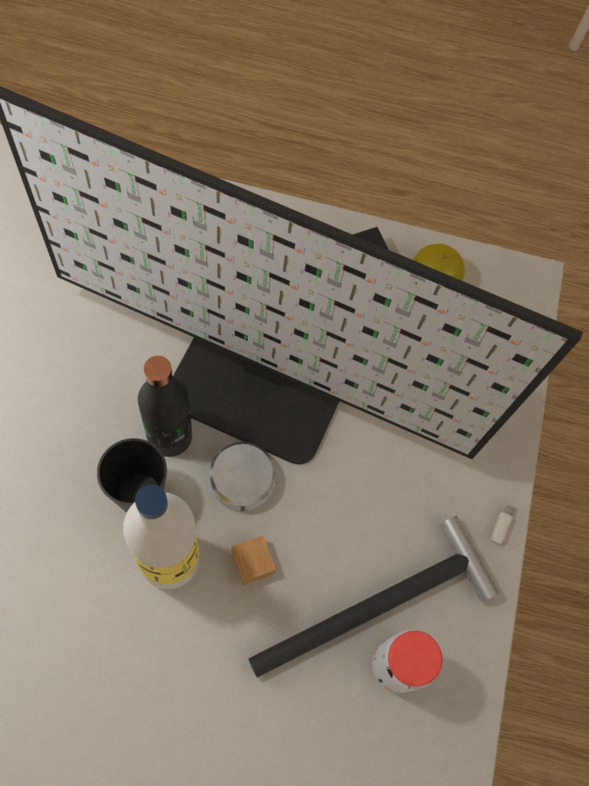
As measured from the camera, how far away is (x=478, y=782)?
1045 millimetres

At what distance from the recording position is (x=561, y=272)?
130.9 cm

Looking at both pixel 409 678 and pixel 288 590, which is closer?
pixel 409 678

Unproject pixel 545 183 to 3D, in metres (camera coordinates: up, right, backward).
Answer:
(0.536, 0.642, -2.247)

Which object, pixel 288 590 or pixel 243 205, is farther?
pixel 288 590

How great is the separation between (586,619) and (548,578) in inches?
4.36

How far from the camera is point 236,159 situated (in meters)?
2.20

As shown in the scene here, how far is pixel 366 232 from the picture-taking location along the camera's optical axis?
1252mm

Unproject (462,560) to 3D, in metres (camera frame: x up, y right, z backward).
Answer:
(-0.212, 0.212, -1.114)

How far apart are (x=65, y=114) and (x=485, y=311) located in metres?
0.43

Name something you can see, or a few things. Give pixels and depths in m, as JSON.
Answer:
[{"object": "block", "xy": [253, 559], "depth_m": 1.091}, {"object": "can", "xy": [242, 476], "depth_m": 1.123}]

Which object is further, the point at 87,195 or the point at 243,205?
the point at 87,195

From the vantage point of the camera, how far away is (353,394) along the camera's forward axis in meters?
1.09

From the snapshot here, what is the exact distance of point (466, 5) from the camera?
8.016 ft

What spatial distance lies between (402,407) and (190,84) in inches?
59.55

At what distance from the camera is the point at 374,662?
3.485 ft

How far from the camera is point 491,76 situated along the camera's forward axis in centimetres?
235.9

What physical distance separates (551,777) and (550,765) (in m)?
0.02
